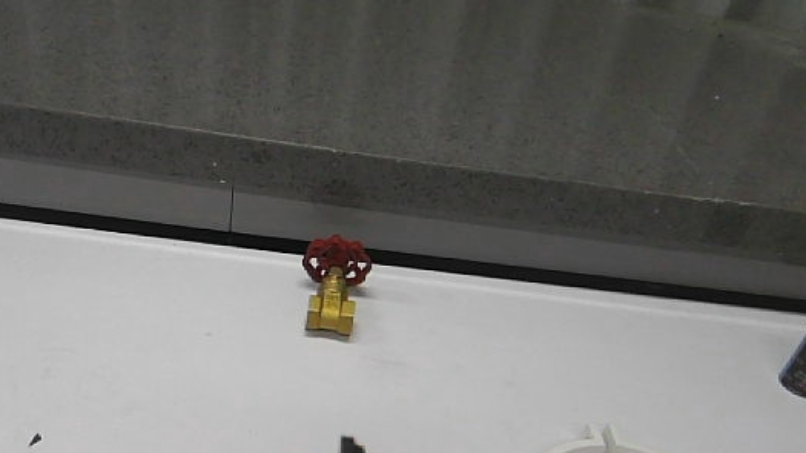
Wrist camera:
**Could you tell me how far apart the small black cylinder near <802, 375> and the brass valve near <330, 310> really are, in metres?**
They're about 0.338m apart.

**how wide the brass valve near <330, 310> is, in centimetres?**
Probably around 3.2cm.

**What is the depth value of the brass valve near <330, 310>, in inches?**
The camera is 20.9in from the brass valve near <330, 310>.

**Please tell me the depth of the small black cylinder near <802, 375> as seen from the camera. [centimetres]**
The small black cylinder near <802, 375> sits about 53.9cm away.

